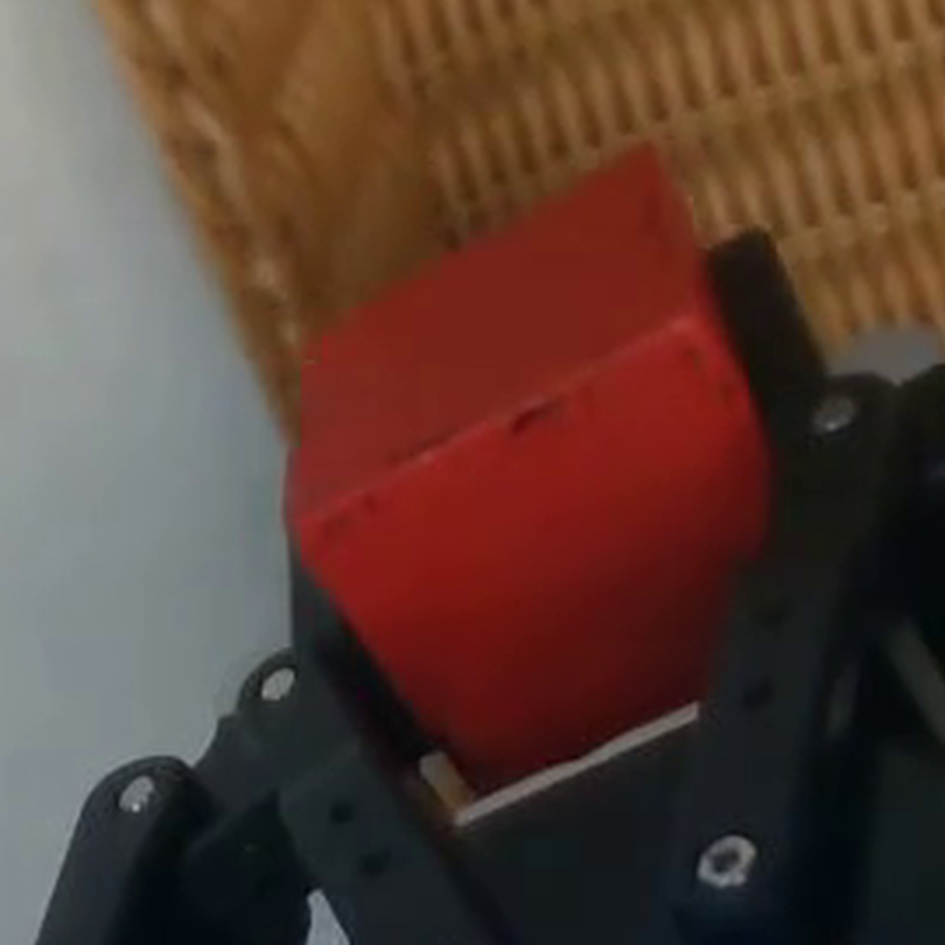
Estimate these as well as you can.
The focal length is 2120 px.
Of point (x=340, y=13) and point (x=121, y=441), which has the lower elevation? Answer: It's point (x=121, y=441).
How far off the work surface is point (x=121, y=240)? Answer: It's 0.00 m up.
